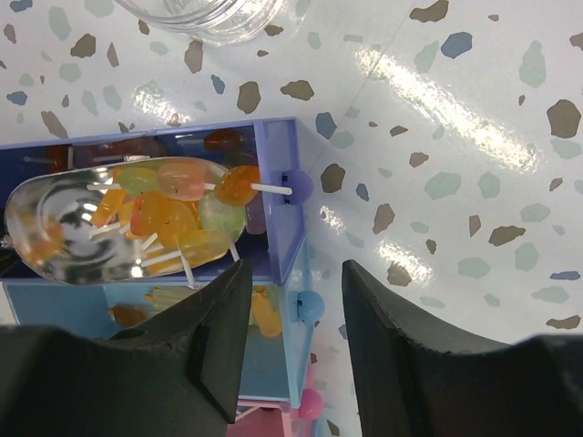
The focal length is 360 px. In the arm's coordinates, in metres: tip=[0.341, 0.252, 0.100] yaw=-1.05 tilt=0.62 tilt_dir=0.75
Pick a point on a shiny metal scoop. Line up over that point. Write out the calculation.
Shiny metal scoop: pixel (51, 207)
Going straight down, the gripper lands at: (318, 214)
Offset right in the image ~ -0.117 m
Offset up in the image ~ 0.020 m
Image right, in the arm's axes = (cos(yaw), sin(yaw)) = (cos(-1.05), sin(-1.05)) = (0.498, -0.867)
Image up, in the arm's axes = (-sin(yaw), cos(yaw)) = (0.867, 0.498)
Move = offset right * image right + offset up * image up = -0.117 * (0.498, -0.867) + 0.020 * (0.867, 0.498) = (-0.041, 0.111) m
New position = tip + move = (0.341, 0.252) + (-0.041, 0.111) = (0.300, 0.363) m
Distance to move = sqrt((-0.041)**2 + 0.111**2) = 0.118 m
Lined up before moving (within 0.02 m)? 0.118 >= 0.02, so no
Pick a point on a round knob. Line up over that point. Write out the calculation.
Round knob: pixel (311, 302)
Going straight down, the gripper lands at: (318, 214)
Offset right in the image ~ 0.001 m
Offset up in the image ~ -0.043 m
Image right, in the arm's axes = (cos(yaw), sin(yaw)) = (cos(-1.05), sin(-1.05)) = (0.498, -0.867)
Image up, in the arm's axes = (-sin(yaw), cos(yaw)) = (0.867, 0.498)
Move = offset right * image right + offset up * image up = 0.001 * (0.498, -0.867) + (-0.043) * (0.867, 0.498) = (-0.037, -0.022) m
New position = tip + move = (0.341, 0.252) + (-0.037, -0.022) = (0.304, 0.230) m
Distance to move = sqrt((-0.037)**2 + (-0.022)**2) = 0.043 m
Lined up before moving (within 0.02 m)? 0.043 >= 0.02, so no
